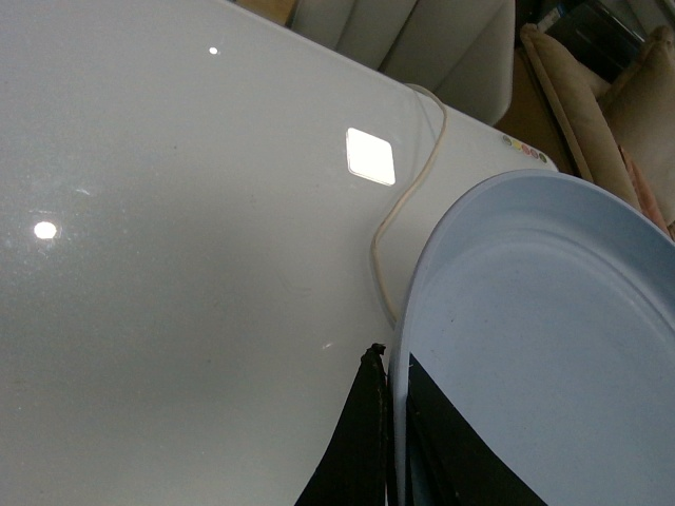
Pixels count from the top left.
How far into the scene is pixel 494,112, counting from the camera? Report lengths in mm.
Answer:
821 mm.
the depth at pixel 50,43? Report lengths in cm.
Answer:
39.3 cm.
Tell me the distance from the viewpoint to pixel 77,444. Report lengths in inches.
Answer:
10.8 in.
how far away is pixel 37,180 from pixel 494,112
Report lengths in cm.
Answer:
76.6 cm.
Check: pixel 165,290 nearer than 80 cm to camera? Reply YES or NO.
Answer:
YES.
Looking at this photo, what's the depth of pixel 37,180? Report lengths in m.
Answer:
0.333 m.
